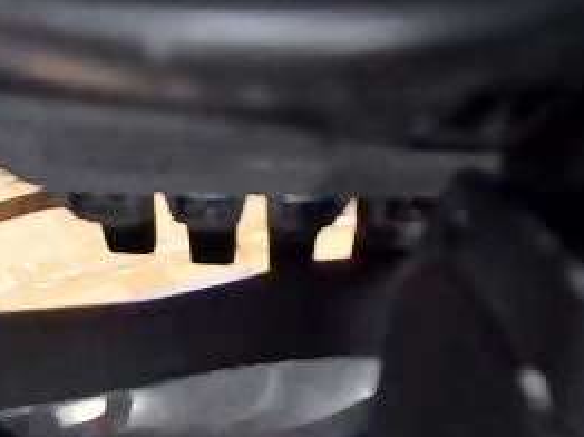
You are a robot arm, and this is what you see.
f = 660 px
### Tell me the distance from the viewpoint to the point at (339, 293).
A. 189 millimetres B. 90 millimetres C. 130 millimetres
C. 130 millimetres

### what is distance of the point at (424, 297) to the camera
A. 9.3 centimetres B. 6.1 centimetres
B. 6.1 centimetres

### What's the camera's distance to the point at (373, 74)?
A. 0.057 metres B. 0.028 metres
A. 0.057 metres

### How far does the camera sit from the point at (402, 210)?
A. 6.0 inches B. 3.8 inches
B. 3.8 inches

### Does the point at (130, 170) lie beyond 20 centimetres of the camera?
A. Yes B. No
B. No

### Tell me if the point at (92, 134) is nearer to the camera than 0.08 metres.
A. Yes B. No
A. Yes

